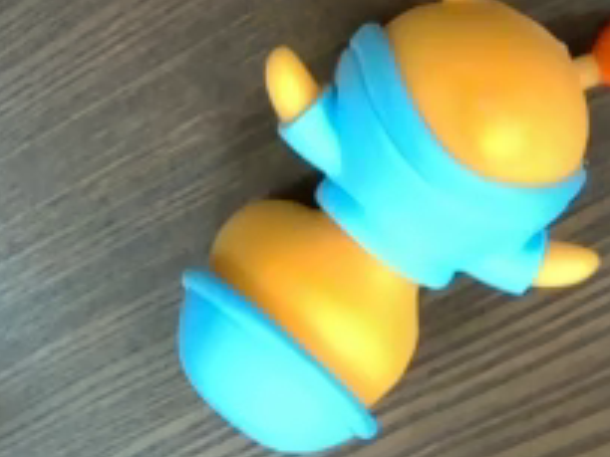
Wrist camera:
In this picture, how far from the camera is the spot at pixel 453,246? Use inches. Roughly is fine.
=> Close to 8 in.
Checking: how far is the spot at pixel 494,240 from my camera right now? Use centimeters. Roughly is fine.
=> It's 19 cm away.
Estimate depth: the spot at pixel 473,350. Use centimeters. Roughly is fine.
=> It's roughly 24 cm from the lens.
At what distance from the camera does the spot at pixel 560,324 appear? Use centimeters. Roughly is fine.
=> 24 cm, roughly.
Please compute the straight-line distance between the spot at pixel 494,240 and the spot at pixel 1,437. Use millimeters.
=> Just about 146 mm.
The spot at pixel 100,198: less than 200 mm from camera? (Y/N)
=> N
